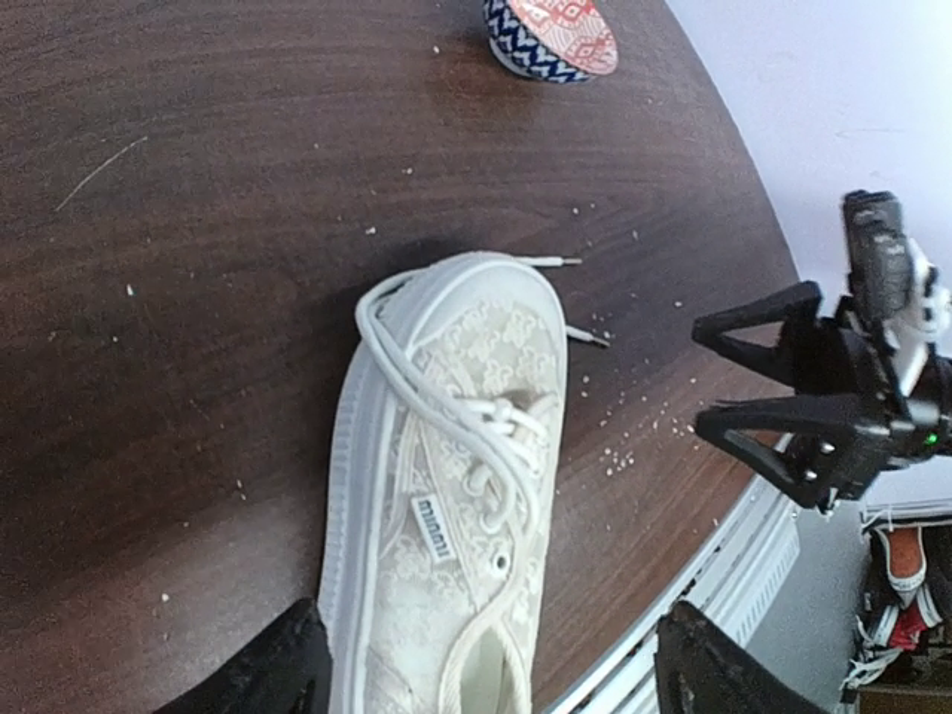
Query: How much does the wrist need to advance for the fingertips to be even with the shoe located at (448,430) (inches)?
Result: It's 3.5 inches.
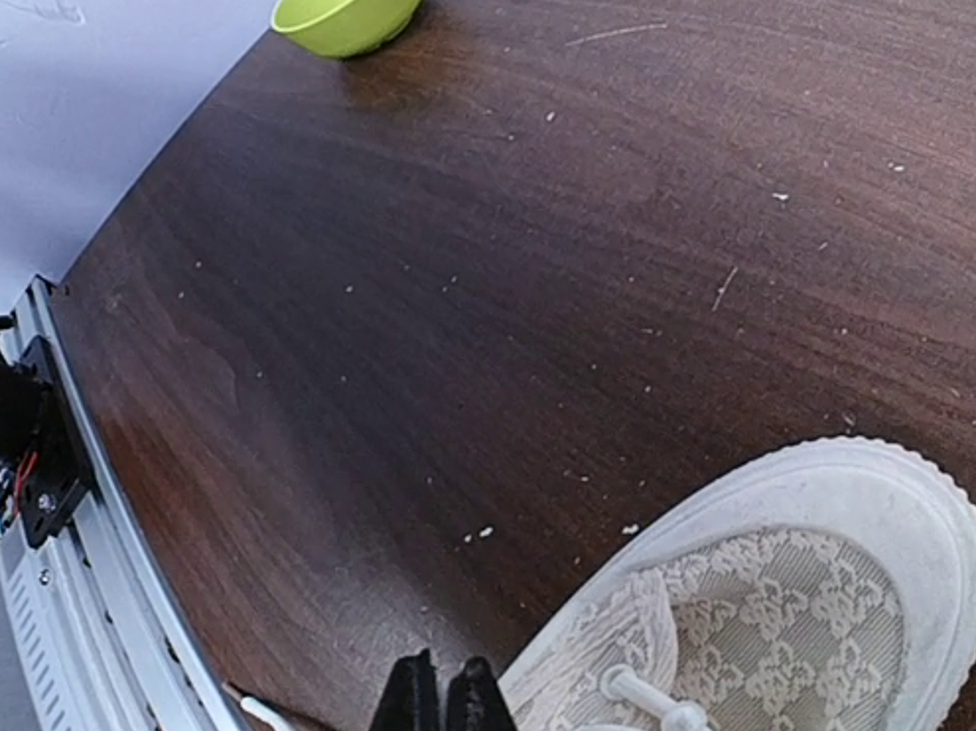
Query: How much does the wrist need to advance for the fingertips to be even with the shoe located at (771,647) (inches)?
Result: It's 1.0 inches.
